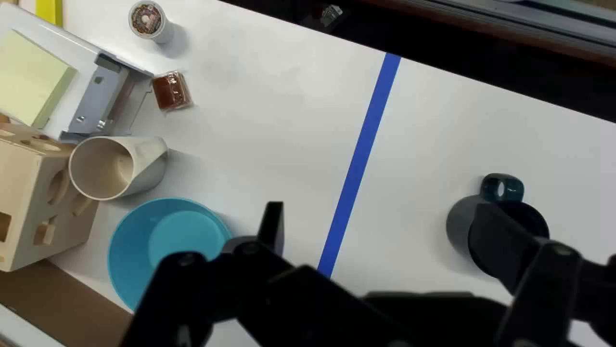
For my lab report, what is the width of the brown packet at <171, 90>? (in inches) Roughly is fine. 2 in
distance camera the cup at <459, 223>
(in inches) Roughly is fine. 19 in
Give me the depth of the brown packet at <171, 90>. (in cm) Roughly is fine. 54 cm
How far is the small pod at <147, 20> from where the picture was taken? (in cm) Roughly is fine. 51 cm
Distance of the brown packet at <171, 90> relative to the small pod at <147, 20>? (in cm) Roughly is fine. 10 cm
